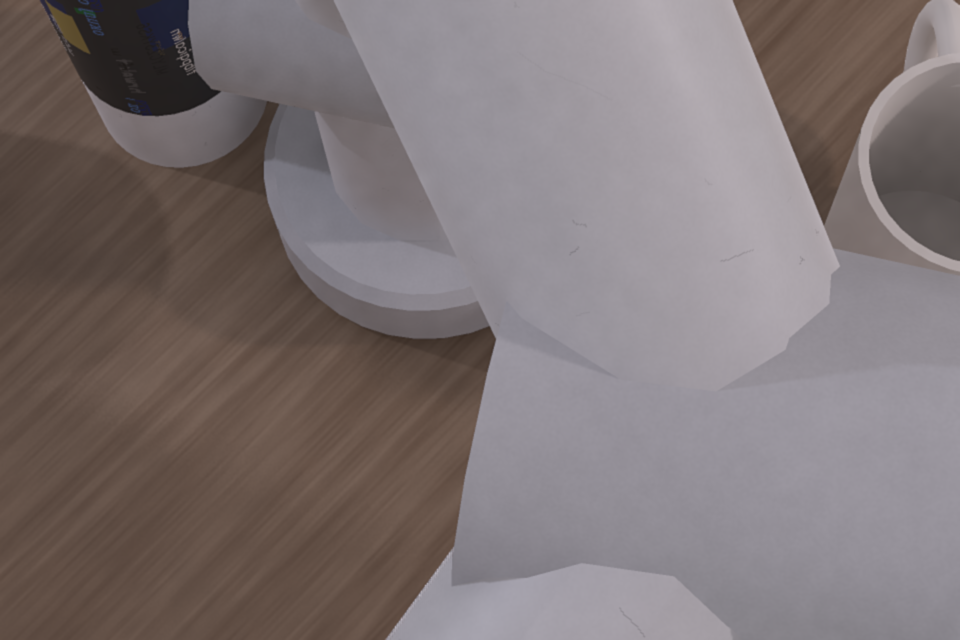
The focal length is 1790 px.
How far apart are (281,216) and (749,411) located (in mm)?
306

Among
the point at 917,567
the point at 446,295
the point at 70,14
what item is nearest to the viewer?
the point at 917,567

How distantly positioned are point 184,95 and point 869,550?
34.0cm

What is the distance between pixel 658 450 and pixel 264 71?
0.202m

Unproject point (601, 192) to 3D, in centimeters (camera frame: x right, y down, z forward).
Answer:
(1.9, -2.0, 28.3)

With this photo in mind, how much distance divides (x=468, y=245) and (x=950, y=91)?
278mm

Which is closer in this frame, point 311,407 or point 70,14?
point 70,14

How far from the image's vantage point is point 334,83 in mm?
454

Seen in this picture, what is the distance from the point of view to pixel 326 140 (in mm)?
532

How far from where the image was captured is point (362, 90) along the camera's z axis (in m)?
0.453

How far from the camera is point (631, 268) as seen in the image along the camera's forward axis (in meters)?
0.287

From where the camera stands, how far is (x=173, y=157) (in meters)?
0.611

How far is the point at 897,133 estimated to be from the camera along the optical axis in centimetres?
55.3

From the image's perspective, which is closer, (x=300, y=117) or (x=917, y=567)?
(x=917, y=567)

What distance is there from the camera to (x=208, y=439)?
585mm

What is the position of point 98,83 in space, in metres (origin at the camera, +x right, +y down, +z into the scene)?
(-0.121, -0.075, 0.568)

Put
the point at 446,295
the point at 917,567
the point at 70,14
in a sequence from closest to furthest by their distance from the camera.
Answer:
the point at 917,567, the point at 70,14, the point at 446,295

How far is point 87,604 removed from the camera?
568mm

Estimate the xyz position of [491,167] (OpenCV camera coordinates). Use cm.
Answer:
(0.2, -2.4, 28.6)

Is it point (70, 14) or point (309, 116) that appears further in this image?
point (309, 116)

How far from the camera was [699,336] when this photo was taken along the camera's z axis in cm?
29.1

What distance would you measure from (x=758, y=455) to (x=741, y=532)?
1.3 centimetres

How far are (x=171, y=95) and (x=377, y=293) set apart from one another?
9.1 cm
